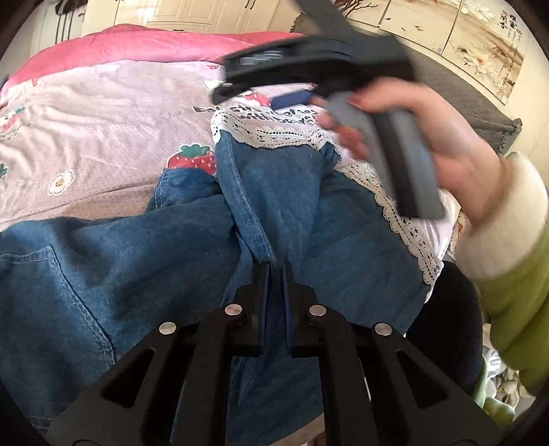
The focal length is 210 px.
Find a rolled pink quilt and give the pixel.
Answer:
(154, 45)

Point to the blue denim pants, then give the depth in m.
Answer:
(113,271), 0.076 m

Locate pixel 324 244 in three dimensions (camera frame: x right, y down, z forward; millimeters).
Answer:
(40, 21, 165)

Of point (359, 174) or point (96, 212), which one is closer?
point (96, 212)

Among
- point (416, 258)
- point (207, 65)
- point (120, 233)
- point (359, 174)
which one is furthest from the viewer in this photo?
point (207, 65)

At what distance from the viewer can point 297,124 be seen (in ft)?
1.173

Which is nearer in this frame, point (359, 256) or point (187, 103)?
point (359, 256)

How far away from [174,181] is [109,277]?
0.087 m

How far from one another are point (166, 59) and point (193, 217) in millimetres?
631

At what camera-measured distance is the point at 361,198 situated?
223 millimetres

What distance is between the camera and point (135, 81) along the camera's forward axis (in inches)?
11.95

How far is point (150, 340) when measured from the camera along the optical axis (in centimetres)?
5.6

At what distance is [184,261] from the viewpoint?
108 mm

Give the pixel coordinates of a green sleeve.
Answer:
(515,288)

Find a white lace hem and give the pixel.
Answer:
(275,134)

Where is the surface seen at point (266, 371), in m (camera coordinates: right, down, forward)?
(-0.004, 0.084, 0.094)

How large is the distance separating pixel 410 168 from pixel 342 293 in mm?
100

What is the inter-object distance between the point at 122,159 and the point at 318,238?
21.2cm

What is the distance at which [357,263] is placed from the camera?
164 millimetres

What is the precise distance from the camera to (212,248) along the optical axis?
0.126 m

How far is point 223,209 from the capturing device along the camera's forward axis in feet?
0.467

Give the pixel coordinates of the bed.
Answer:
(102, 113)
